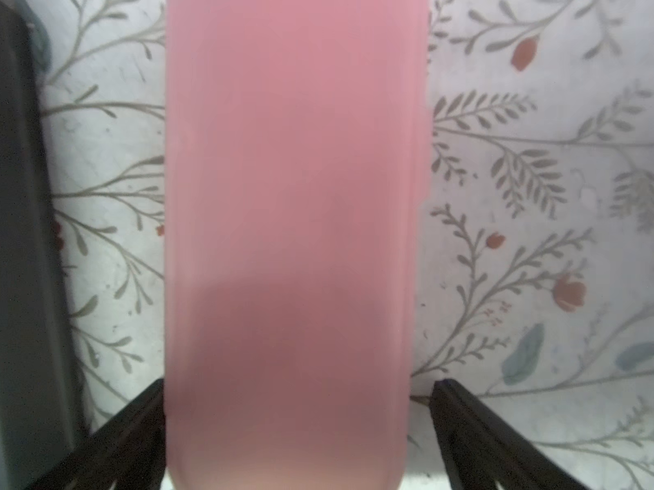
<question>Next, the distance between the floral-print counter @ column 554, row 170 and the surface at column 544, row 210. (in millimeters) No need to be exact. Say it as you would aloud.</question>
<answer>Fourteen millimetres.</answer>
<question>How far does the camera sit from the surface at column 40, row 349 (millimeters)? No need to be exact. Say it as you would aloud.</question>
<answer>Eighty millimetres.</answer>
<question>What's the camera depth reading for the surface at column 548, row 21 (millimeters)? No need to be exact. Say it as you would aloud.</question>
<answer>One hundred two millimetres.</answer>
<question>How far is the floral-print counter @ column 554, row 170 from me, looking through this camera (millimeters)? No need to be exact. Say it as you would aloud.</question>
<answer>One hundred five millimetres.</answer>
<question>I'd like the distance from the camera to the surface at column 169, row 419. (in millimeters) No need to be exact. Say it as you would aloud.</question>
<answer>Eighty-five millimetres.</answer>
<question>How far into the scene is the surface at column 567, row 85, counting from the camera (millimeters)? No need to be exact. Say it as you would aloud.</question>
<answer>One hundred three millimetres.</answer>
